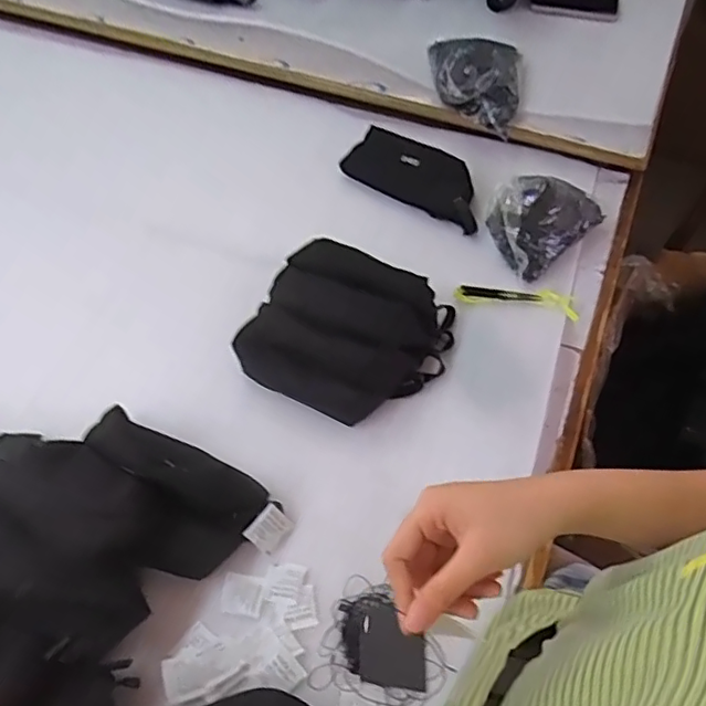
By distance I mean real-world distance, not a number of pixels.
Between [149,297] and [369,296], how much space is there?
1.076 feet

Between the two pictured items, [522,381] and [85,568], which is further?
[522,381]

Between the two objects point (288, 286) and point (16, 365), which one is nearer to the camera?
point (288, 286)

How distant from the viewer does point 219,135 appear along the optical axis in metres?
0.989

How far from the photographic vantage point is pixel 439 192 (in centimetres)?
87.9

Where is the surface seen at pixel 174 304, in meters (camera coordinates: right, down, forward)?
(-0.229, -0.058, 0.875)

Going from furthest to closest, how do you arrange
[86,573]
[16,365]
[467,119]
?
[467,119]
[16,365]
[86,573]

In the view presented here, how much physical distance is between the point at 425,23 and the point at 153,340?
667 millimetres

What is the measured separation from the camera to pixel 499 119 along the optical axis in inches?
36.77

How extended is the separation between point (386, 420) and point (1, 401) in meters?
0.480

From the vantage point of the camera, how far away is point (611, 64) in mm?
1146

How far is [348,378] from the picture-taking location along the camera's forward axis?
2.340ft

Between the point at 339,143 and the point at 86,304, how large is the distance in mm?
410

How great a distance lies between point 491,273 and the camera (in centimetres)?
84.7

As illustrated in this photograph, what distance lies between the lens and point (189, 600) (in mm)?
618

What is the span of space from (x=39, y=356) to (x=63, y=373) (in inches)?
1.54

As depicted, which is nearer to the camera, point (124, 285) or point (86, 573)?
point (86, 573)

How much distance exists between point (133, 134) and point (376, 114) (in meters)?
0.352

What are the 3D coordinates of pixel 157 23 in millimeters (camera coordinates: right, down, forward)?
(-297, -510, 1105)

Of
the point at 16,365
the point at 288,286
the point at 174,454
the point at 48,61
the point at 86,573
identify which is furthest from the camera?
the point at 48,61

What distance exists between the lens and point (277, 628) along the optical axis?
59.1cm

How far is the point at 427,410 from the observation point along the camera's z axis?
72.1 centimetres

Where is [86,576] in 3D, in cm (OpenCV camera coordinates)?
(-22.9, 19.7, 56.3)
